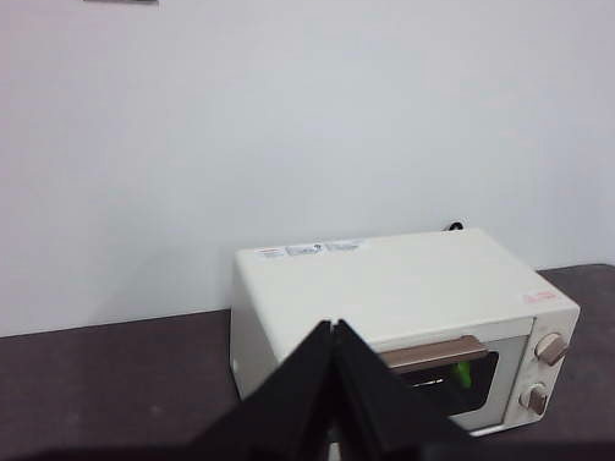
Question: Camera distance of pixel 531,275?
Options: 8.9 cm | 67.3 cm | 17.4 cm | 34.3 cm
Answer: 67.3 cm

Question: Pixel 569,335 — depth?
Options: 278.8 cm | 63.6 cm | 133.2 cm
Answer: 63.6 cm

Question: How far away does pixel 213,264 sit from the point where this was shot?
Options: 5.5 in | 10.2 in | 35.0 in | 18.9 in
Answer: 35.0 in

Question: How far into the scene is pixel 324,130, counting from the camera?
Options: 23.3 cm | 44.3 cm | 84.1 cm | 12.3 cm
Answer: 84.1 cm

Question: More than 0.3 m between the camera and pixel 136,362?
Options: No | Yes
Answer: Yes

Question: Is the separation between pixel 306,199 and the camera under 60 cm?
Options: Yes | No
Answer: No

